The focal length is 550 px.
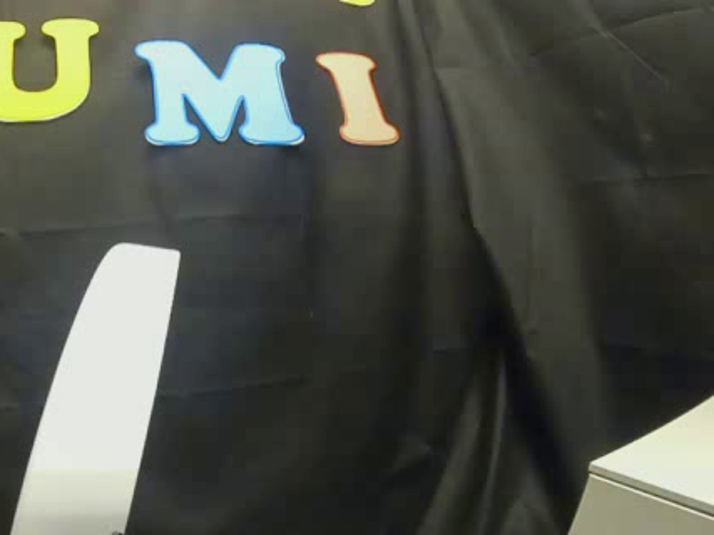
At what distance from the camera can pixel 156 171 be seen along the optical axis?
1.071 m

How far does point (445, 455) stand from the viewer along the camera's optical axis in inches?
50.86

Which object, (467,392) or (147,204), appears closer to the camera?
(147,204)

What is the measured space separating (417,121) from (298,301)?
0.651 meters

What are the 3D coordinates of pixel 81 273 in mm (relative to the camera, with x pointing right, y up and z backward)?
(-523, -5, -954)

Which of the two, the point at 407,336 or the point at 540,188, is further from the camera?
the point at 407,336

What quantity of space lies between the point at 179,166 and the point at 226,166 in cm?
10.2

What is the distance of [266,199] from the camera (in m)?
1.174

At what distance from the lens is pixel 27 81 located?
974 mm

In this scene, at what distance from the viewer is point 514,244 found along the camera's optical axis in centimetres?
121.5

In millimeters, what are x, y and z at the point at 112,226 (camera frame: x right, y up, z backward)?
(-473, 101, -1003)

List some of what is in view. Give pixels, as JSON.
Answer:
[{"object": "toilet lid", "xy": [99, 388]}]

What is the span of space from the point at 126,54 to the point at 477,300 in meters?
1.031

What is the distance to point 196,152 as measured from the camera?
3.680 feet

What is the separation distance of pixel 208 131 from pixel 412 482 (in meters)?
1.076

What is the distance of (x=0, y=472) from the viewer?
31.92 inches

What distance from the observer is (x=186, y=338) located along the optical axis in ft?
3.391

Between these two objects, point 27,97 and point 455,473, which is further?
point 455,473
